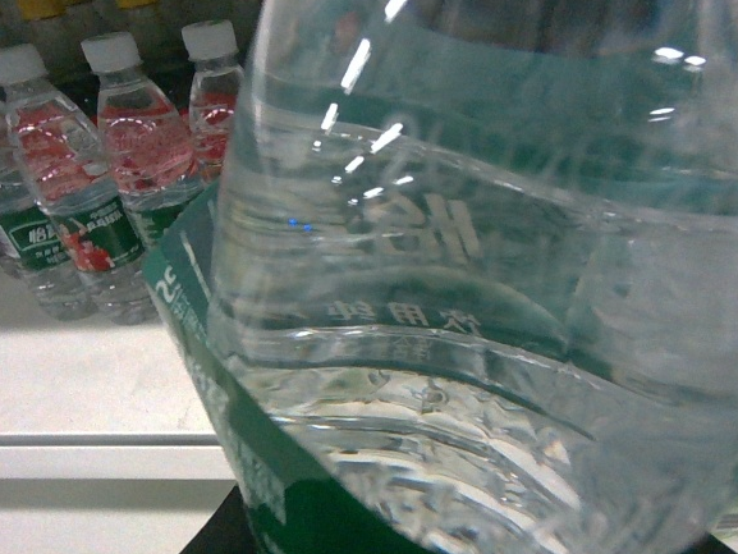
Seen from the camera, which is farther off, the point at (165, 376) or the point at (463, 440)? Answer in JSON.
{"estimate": "point at (165, 376)"}
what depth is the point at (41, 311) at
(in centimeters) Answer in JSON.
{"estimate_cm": 48.5}
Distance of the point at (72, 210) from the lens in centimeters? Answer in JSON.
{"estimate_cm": 37.7}
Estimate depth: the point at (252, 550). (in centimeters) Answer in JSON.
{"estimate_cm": 7.0}
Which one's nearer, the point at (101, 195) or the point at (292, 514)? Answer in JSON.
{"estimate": "point at (292, 514)"}
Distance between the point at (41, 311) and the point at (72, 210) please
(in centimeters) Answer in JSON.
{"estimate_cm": 16.5}
